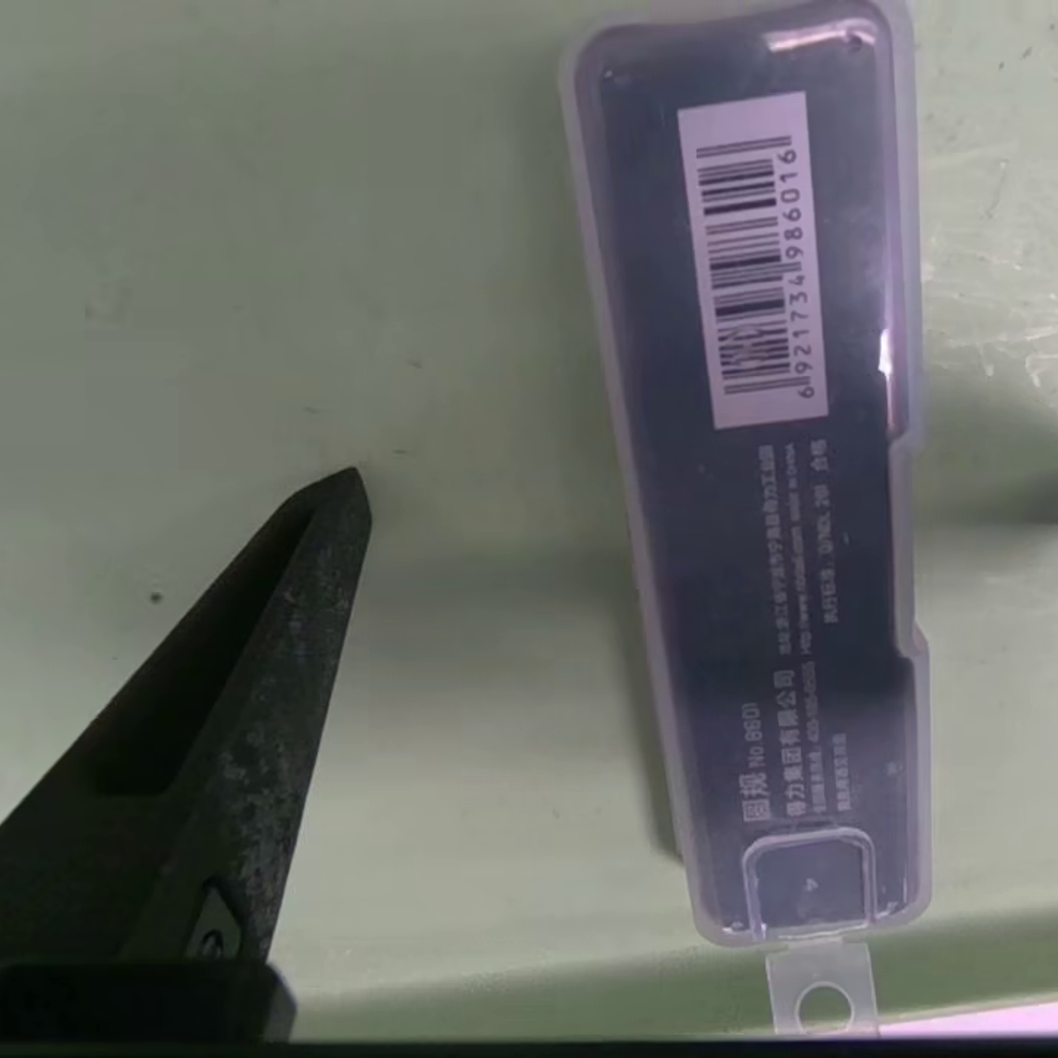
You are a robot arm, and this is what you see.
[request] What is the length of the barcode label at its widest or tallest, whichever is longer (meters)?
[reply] About 0.033m.
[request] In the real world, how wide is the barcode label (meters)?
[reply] About 0.013m.
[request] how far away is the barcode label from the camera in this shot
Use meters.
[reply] About 0.096m.
